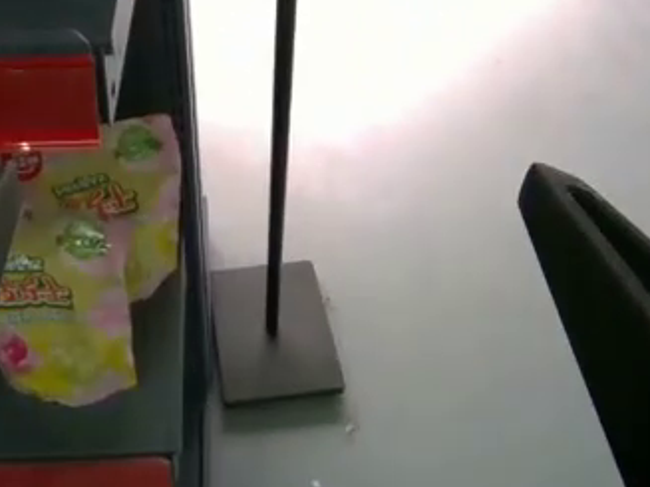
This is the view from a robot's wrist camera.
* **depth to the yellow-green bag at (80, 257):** 498 millimeters
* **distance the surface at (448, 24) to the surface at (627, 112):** 538 millimeters
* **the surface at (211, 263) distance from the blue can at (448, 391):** Blue can not found
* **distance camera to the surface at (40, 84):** 254 millimeters
